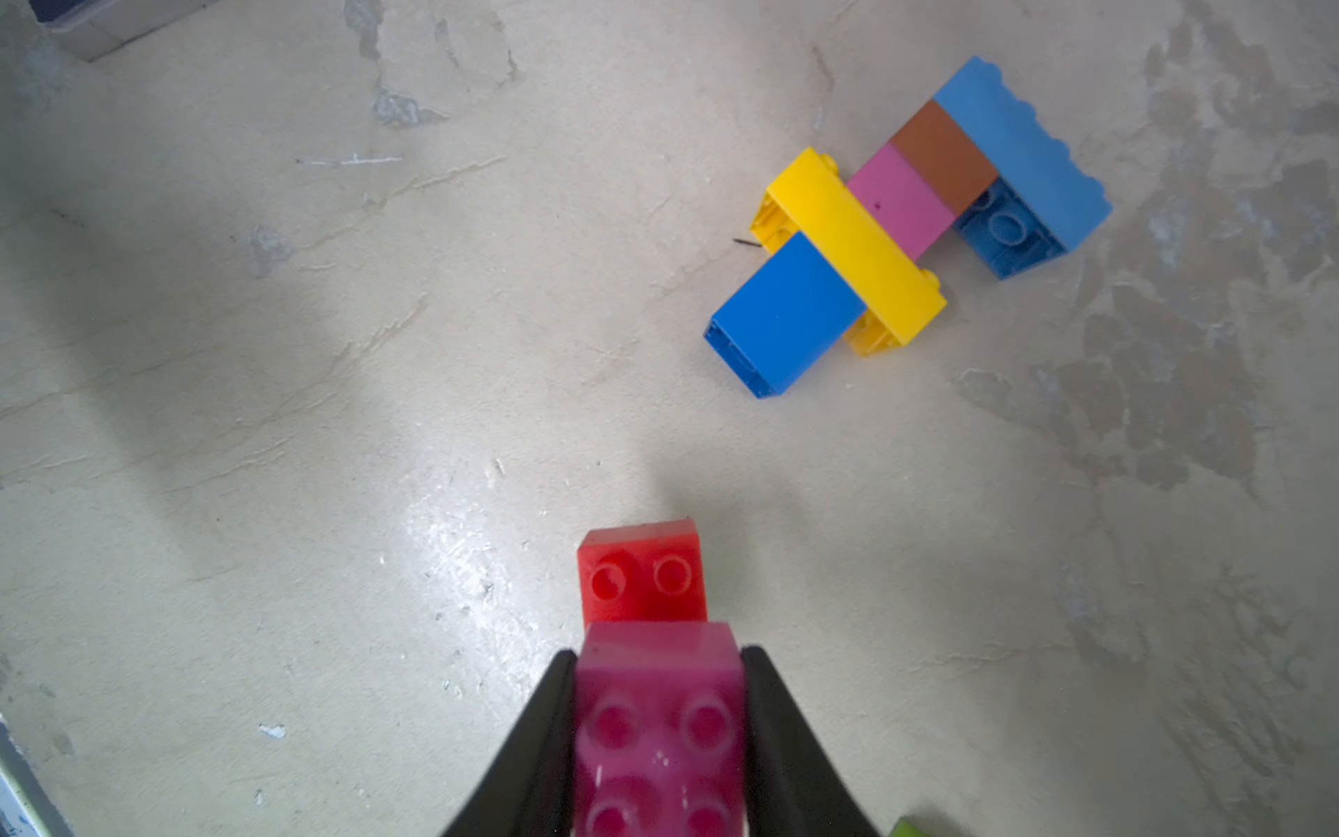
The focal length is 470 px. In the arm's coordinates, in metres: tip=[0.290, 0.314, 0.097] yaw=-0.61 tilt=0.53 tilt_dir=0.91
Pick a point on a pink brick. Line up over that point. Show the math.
Pink brick: at (657, 672)
Where the gripper would land: (664, 683)
Gap right in the image: about -0.002 m
Gap up in the image: about 0.010 m
Image right, in the arm's axes = (cos(yaw), sin(yaw)) = (cos(-0.61), sin(-0.61)) = (0.820, -0.573)
Image up, in the arm's axes = (-sin(yaw), cos(yaw)) = (0.573, 0.820)
Move = gap right * image right + gap up * image up = -0.002 * (0.820, -0.573) + 0.010 * (0.573, 0.820) = (0.004, 0.009) m
Goal = tip + move = (0.290, 0.314) + (0.004, 0.009) = (0.294, 0.323) m
Length of the move = sqrt(0.004^2 + 0.009^2) = 0.010 m
Lined up already (within 0.02 m)? 0.010 < 0.02, so yes
